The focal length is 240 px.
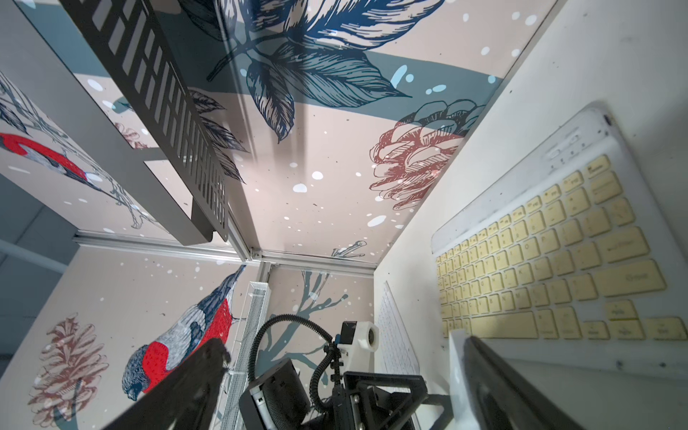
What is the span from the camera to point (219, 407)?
0.607m

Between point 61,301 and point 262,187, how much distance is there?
2.294ft

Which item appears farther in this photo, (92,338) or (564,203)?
(92,338)

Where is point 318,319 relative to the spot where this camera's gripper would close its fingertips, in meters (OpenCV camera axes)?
(-0.076, 0.261, 0.655)

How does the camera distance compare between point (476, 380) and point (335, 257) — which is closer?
point (476, 380)

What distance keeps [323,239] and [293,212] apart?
0.143m

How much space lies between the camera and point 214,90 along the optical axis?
35.6 centimetres

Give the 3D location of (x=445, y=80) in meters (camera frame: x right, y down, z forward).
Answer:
(0.133, -0.158, 0.310)

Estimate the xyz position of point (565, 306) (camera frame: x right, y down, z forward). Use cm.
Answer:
(15.5, 6.1, 16.7)

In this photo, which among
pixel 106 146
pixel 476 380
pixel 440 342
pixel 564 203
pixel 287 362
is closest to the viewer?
pixel 476 380

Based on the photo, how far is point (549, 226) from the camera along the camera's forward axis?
186 mm

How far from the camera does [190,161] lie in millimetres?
278

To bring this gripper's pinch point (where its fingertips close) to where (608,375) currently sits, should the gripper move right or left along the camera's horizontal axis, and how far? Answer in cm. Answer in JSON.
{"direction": "right", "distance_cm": 15.5}

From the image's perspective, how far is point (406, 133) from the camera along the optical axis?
38.1 centimetres

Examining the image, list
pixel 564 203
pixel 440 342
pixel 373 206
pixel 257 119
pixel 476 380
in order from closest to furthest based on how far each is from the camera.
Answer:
pixel 476 380, pixel 564 203, pixel 440 342, pixel 257 119, pixel 373 206

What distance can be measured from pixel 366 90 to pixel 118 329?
0.874 m

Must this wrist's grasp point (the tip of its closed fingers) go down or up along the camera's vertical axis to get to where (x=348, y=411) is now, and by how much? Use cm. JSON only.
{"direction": "down", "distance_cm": 12.3}

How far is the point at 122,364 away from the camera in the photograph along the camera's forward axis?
64.1 cm

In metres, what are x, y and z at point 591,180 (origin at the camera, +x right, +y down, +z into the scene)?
(0.166, -0.020, 0.161)

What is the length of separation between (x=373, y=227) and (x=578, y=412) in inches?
19.05

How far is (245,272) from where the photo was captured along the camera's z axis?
0.788 meters

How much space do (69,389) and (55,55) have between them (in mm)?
847

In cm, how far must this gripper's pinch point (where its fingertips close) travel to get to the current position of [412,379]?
17.2

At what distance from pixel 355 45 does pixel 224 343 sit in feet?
2.486

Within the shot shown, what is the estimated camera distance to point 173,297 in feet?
2.389

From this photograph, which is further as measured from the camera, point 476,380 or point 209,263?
point 209,263

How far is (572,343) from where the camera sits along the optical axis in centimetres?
16.1
